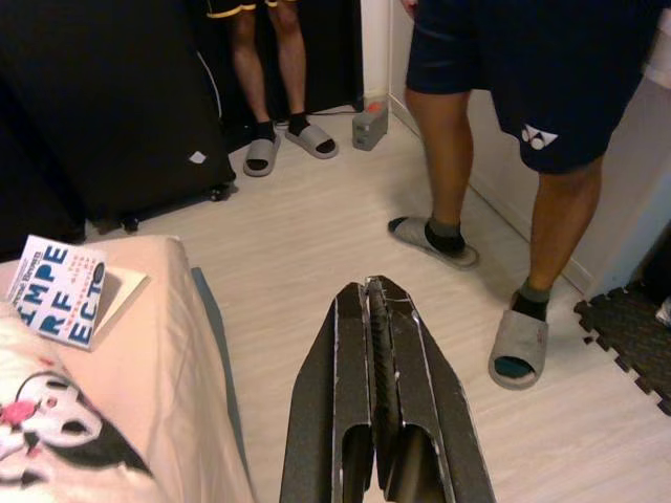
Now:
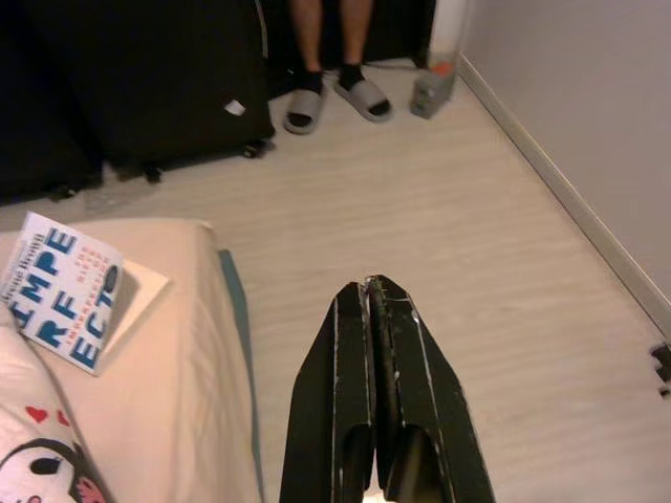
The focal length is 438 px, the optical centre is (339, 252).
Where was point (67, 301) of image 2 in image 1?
[63, 298]
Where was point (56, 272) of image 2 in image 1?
[52, 279]
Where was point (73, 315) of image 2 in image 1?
[69, 308]
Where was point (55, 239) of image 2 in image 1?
[50, 254]
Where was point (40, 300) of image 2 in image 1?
[41, 302]
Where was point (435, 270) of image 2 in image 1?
[385, 270]
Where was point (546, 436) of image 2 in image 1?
[492, 389]
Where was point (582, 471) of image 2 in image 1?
[525, 412]
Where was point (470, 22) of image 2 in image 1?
[392, 68]
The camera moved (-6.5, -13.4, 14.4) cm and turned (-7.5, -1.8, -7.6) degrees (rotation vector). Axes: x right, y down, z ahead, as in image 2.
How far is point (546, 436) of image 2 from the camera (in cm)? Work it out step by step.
In image 1: (492, 389)
Lens distortion: small
Corrected for the turn = (492, 389) rotated by (7.5, 1.8, 7.6) degrees = (487, 349)
Parallax in y = 349 - 436 = -87 px
Pixels from centre = 349 - 252 = 97 px
Depth = (focal length * move down - pixels from centre * move ahead) / parallax = (438 * (-13.4) - 97 * 14.4) / (-87) = (-5869.2 - 1396.8) / (-87) = -7266 / (-87) = 83.5 cm
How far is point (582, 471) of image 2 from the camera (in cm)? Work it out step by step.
In image 1: (525, 412)
Lens distortion: small
Corrected for the turn = (525, 412) rotated by (7.5, 1.8, 7.6) degrees = (515, 374)
Parallax in y = 374 - 471 = -97 px
Pixels from centre = 374 - 252 = 122 px
Depth = (focal length * move down - pixels from centre * move ahead) / parallax = (438 * (-13.4) - 122 * 14.4) / (-97) = (-5869.2 - 1756.8) / (-97) = -7626 / (-97) = 78.6 cm
